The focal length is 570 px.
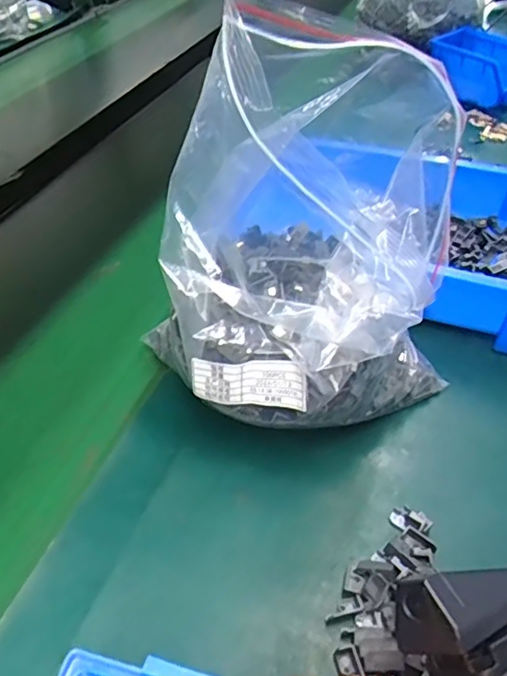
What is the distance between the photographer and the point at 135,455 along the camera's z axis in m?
0.406

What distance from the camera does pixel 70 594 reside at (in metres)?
0.335

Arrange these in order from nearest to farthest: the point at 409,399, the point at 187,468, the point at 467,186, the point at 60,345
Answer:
the point at 187,468 < the point at 409,399 < the point at 60,345 < the point at 467,186

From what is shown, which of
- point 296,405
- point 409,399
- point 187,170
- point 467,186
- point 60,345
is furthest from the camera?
point 467,186

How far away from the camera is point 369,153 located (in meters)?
0.376

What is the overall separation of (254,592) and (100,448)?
6.04 inches

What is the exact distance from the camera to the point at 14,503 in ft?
1.272

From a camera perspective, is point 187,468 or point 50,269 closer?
point 187,468

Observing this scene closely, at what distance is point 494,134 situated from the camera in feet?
2.652

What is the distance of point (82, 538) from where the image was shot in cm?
35.7

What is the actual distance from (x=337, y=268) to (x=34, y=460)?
0.261 metres

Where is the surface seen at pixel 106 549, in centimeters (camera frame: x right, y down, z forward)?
(-9.2, 13.2, 35.4)

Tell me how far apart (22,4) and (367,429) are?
1150 millimetres

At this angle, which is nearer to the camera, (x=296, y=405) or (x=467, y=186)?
(x=296, y=405)

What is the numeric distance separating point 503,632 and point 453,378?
0.807 feet

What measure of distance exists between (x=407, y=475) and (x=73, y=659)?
24.7 centimetres

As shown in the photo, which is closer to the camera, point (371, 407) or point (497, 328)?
point (371, 407)

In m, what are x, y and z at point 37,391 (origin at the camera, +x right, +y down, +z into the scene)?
(-0.184, 0.046, 0.483)

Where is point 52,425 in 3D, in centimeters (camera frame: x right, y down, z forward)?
(-15.9, 6.9, 44.8)

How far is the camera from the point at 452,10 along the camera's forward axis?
89.4cm

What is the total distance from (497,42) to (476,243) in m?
0.496

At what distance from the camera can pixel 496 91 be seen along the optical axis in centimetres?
85.8

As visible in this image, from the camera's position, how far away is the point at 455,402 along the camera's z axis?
45.4 cm
